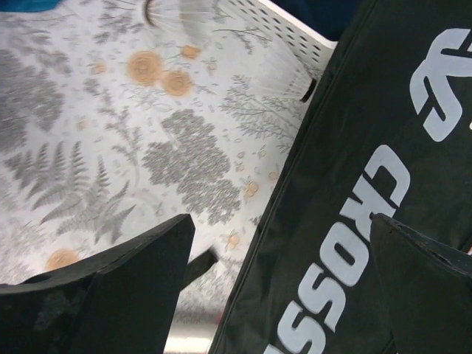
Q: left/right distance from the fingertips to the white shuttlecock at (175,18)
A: left by 11.7 centimeters
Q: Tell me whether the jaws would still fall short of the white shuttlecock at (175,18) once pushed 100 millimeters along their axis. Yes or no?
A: yes
